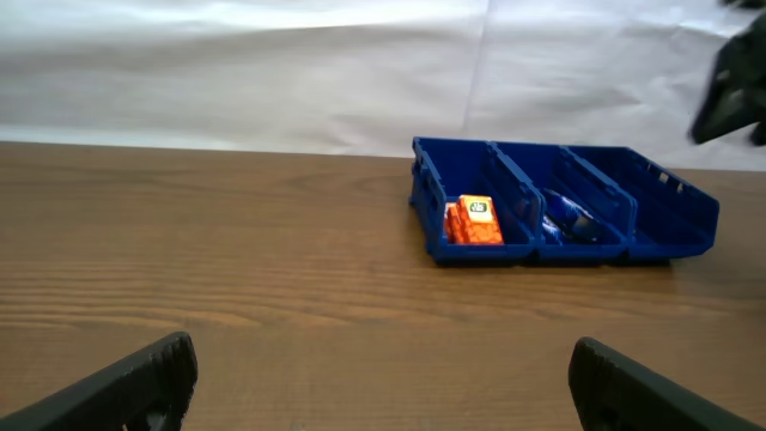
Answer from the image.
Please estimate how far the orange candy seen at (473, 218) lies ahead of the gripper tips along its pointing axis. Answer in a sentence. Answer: To be level with the orange candy seen at (473, 218), the gripper must still advance 11.4 in.
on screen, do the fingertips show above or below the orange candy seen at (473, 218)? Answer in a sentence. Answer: The fingertips appear below the orange candy seen at (473, 218) in the photo.
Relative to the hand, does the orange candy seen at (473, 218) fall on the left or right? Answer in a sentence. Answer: To bring the tool in line with the orange candy seen at (473, 218), nudge it right.
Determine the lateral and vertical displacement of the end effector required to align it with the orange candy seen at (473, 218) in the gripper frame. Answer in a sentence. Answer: To center the orange candy seen at (473, 218) on the tool axis, the gripper moves 3.2 in to the right and 4.2 in down.
